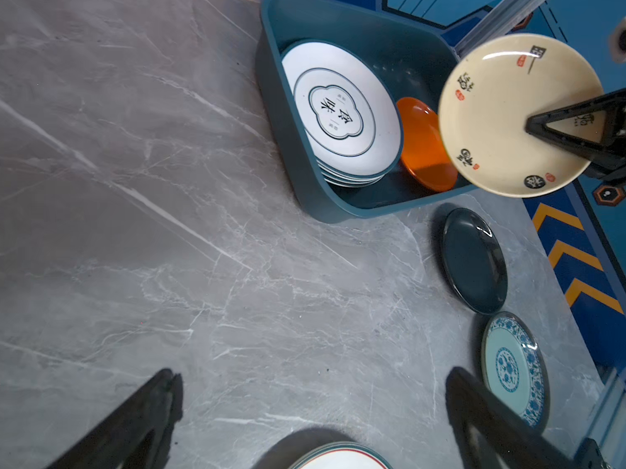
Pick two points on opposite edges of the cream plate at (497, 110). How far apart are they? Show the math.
Actual size ≈ 15.2 cm
Edge pixels: (501, 195), (533, 34)
Apparent size = √((533 − 501)² + (195 − 34)²) = 164 px
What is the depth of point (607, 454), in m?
0.469
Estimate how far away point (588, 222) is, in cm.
57.4
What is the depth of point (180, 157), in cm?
26.4
